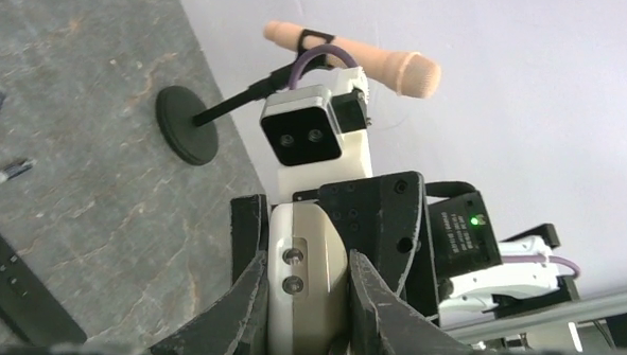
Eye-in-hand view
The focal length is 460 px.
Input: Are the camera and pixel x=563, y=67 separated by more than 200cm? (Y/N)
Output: N
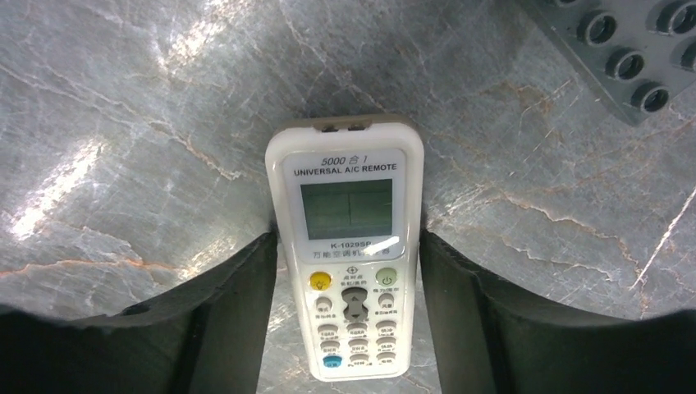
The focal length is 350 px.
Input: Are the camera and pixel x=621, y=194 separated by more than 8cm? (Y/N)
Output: Y
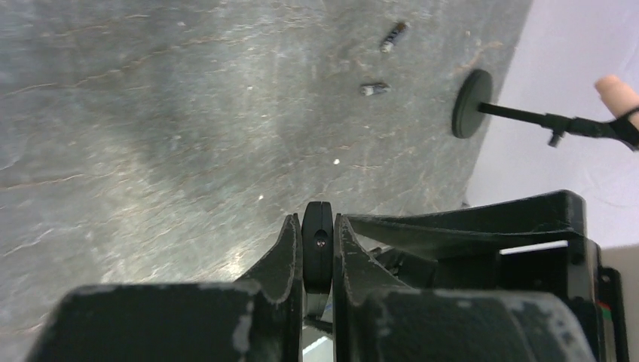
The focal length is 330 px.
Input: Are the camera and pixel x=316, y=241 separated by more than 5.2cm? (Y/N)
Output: Y
